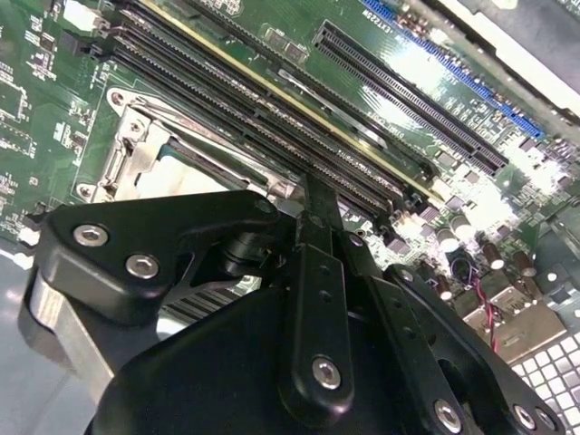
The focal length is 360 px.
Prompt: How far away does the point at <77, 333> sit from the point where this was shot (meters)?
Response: 0.069 meters

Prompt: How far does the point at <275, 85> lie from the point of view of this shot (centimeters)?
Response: 14.4 centimeters

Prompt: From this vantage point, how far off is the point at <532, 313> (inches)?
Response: 6.7 inches

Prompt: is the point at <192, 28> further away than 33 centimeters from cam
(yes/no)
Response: No

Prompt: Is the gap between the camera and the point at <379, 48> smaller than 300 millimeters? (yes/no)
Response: Yes

